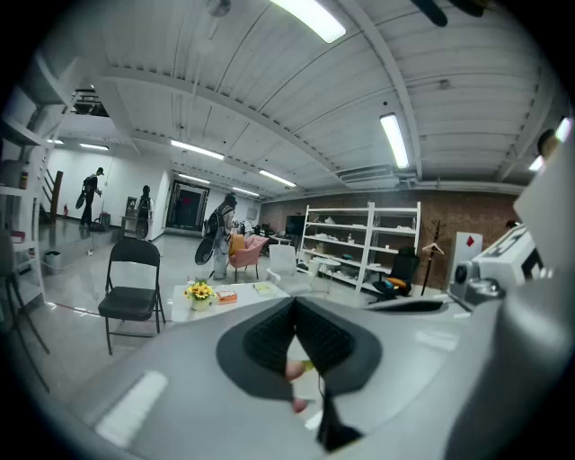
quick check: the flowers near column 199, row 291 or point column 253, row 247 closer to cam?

the flowers near column 199, row 291

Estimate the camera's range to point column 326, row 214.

4.23 metres

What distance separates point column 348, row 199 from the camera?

3.95 metres

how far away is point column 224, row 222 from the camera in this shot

2.20 metres

